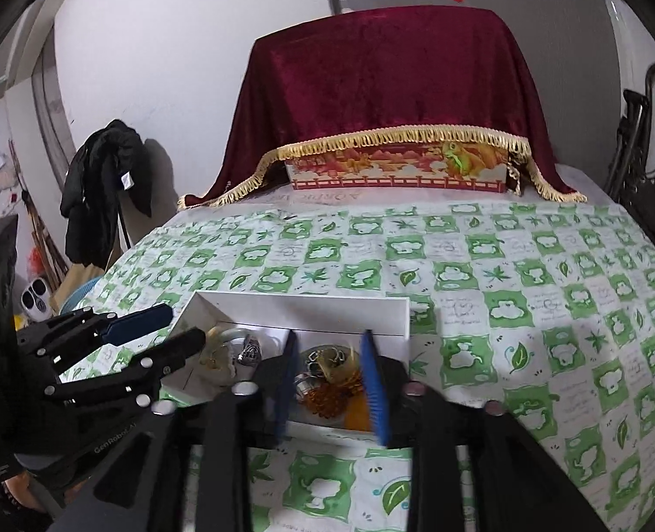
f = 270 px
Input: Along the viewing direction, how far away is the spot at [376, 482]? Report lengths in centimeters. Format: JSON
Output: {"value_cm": 12.1}
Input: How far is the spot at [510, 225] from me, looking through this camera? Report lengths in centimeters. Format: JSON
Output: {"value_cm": 28.0}
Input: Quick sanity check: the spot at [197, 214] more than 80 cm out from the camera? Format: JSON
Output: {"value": false}
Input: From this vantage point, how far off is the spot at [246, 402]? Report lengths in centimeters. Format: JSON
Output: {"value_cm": 6.9}
